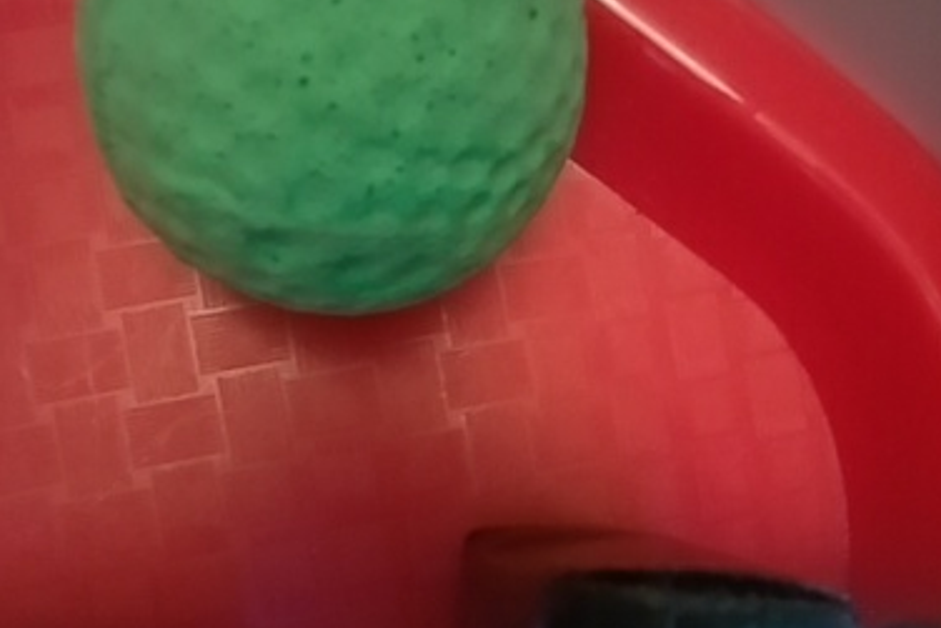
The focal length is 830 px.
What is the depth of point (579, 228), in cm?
9.3
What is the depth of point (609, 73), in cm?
8.0
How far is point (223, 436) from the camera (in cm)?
8.6
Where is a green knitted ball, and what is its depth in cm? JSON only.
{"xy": [334, 48], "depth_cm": 5.1}
